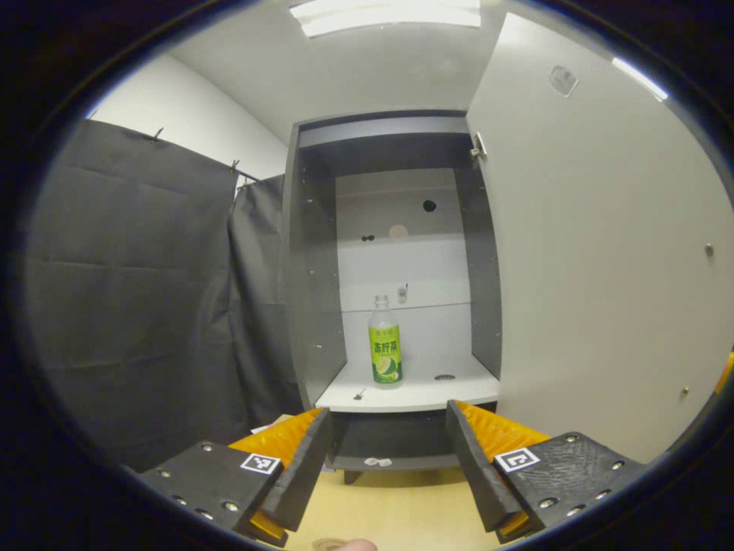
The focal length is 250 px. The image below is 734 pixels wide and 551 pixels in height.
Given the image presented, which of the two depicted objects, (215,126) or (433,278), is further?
(215,126)

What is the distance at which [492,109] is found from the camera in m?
0.26

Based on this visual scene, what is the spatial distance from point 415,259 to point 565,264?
0.45m

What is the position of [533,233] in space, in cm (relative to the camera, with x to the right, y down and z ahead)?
(20.1, -6.0, 24.3)

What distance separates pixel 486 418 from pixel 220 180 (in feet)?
4.64

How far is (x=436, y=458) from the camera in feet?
1.18

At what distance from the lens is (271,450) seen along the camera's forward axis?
7.9 centimetres

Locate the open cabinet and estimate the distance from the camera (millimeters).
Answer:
(310, 275), 460 millimeters

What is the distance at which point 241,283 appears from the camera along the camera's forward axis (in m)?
1.02

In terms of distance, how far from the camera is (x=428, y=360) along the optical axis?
1.886 ft

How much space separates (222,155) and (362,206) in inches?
45.42

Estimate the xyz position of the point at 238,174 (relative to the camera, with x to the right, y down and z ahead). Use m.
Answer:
(-0.750, -0.660, 1.169)

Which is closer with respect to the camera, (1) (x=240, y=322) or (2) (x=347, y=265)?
(2) (x=347, y=265)

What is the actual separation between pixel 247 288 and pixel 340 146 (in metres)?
0.83

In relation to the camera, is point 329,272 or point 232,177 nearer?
point 329,272

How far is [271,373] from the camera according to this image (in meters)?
0.95

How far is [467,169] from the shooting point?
1.564 feet

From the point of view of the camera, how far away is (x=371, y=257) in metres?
0.65
